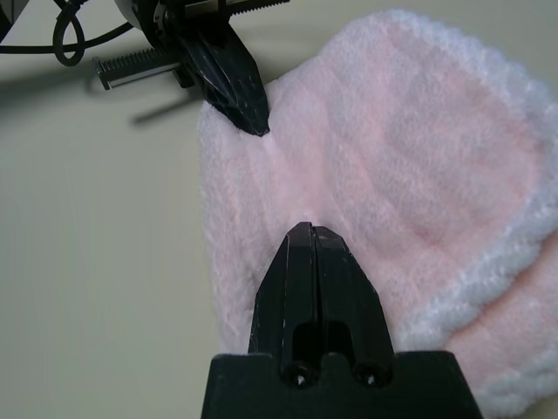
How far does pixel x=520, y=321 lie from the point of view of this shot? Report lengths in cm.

8.8

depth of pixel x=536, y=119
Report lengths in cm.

11.0

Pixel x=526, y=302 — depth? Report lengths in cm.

9.0

